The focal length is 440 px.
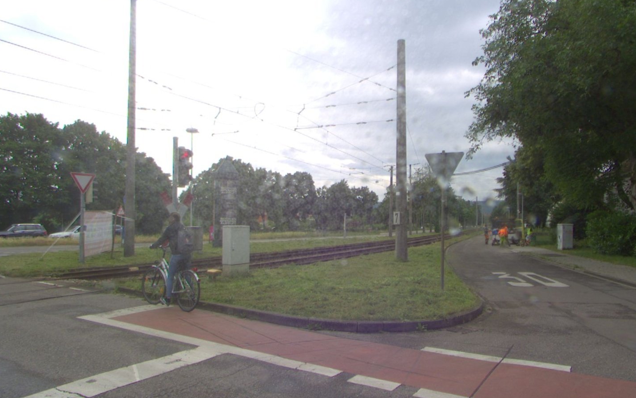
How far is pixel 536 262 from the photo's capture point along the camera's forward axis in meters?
19.8

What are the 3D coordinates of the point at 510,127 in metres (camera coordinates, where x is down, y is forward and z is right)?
(-3.83, 24.24, 10.78)

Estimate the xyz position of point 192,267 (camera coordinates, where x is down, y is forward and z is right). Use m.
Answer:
(1.16, 7.64, -2.19)

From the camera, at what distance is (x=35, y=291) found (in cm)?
991

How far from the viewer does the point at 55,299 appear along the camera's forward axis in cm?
887

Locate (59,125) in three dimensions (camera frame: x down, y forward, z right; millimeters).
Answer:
(-8283, 52403, -30282)

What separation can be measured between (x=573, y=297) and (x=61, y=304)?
10839mm

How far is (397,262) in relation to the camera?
17.4m

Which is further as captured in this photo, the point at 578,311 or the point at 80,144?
the point at 80,144

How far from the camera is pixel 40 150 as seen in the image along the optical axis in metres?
51.6

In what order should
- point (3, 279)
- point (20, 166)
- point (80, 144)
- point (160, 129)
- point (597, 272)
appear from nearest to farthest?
point (3, 279) → point (597, 272) → point (160, 129) → point (20, 166) → point (80, 144)

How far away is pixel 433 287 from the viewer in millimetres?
10072

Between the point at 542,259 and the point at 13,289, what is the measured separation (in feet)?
67.8

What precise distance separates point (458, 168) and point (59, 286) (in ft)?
32.5

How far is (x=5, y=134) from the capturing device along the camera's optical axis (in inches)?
1999

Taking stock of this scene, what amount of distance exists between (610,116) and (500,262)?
8205 millimetres

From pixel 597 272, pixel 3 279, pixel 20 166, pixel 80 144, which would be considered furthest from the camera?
pixel 80 144

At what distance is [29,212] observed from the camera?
53.2m

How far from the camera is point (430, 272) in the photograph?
41.0ft

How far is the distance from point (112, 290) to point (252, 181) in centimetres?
6734

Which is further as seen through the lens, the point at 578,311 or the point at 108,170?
the point at 108,170

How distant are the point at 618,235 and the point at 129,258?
21.5 m

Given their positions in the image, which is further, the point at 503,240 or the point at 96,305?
the point at 503,240
